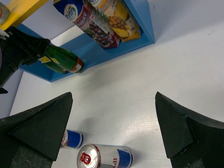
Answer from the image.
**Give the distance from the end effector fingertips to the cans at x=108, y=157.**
About 6.9 inches.

